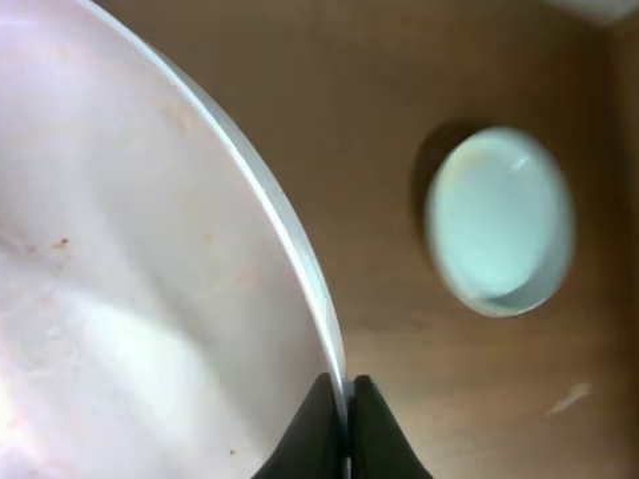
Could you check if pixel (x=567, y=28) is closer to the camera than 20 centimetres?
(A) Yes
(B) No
B

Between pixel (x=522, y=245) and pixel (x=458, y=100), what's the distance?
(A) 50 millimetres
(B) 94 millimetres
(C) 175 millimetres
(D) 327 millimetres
C

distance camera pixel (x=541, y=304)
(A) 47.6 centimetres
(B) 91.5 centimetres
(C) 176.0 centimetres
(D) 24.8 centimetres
A

